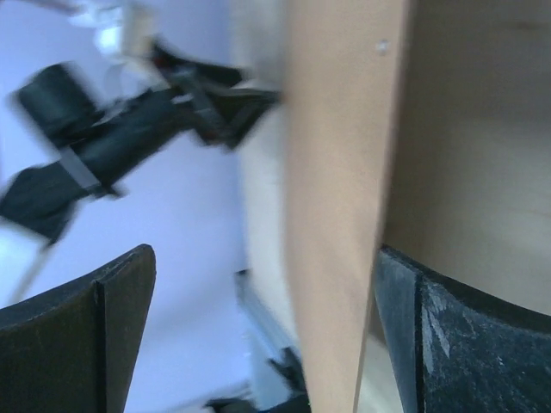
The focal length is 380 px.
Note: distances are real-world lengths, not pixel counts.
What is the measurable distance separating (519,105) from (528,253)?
0.077 m

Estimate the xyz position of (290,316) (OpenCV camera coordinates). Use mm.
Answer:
(21, 157, 531)

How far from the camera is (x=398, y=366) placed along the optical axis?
0.389 ft

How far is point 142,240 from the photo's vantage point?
0.594m

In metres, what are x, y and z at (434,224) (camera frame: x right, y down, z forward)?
(0.107, 0.013, 0.255)

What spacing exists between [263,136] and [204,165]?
0.141 metres

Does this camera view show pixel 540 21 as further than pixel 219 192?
No

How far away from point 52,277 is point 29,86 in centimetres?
33.1

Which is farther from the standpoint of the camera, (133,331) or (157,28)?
(157,28)

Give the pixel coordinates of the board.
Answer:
[334, 173]

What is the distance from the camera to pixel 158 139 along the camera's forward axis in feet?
1.189

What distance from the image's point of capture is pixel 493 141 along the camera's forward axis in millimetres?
204

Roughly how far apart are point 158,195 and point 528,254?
0.496 metres

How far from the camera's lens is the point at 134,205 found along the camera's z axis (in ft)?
1.867

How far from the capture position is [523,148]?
0.624 feet

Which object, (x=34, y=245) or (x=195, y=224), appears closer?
(x=34, y=245)

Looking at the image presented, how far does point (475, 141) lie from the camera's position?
0.214m

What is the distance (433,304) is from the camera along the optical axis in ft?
0.310
